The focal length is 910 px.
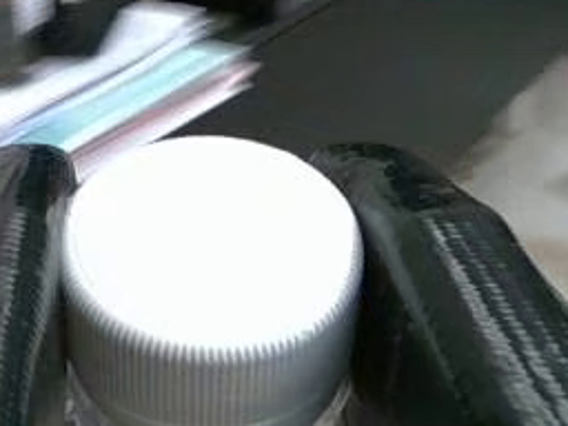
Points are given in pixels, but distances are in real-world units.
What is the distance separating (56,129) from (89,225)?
0.522m

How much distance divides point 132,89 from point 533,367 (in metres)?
0.588

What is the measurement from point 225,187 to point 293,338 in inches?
0.74

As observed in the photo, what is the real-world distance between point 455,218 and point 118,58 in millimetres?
598

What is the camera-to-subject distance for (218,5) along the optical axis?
817 mm

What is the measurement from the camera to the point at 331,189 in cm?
8.5

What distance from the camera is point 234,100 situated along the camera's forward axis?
30.46 inches

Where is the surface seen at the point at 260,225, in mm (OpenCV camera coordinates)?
(-2, 1, 81)

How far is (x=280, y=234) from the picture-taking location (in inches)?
3.17

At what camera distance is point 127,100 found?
626 millimetres

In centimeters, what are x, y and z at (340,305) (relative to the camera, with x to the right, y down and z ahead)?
(0.4, 0.7, 7.5)

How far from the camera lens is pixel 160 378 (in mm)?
73

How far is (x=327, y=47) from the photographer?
86.6cm

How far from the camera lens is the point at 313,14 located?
83.4cm

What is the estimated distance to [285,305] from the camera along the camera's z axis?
74mm

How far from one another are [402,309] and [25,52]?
584 mm

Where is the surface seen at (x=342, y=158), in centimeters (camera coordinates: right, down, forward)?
(0.6, -0.6, 9.1)
